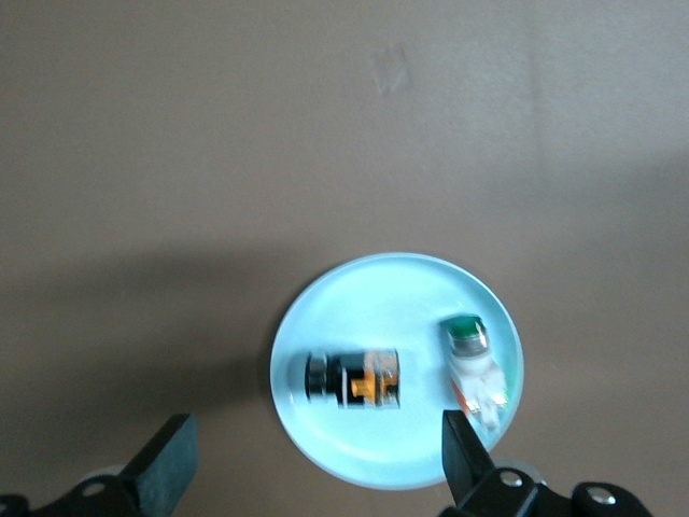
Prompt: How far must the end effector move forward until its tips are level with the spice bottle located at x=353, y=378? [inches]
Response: about 4.9 inches

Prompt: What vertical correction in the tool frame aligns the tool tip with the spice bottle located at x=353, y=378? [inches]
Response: down: 1.1 inches

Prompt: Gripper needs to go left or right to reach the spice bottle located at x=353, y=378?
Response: right

